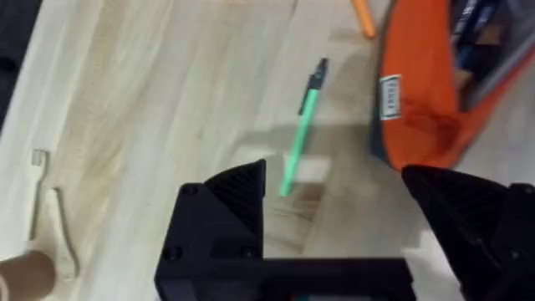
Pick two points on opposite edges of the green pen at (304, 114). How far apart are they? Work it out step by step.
Real size ≈ 14.6 cm
Edge pixels: (281, 195), (322, 58)
Size in pixels = sqrt((322 - 281)^2 + (195 - 58)^2) = 143 px
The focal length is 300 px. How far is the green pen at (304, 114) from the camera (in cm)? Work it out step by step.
Distance = focal length * real size / size in pixels = 300 * 14.6 / 143 = 30.6 cm
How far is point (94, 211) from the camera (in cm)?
36.0
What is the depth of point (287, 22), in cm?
32.5
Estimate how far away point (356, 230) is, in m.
0.300
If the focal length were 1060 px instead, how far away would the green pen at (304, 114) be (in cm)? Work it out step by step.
Distance = focal length * real size / size in pixels = 1060 * 14.6 / 143 = 108.2 cm
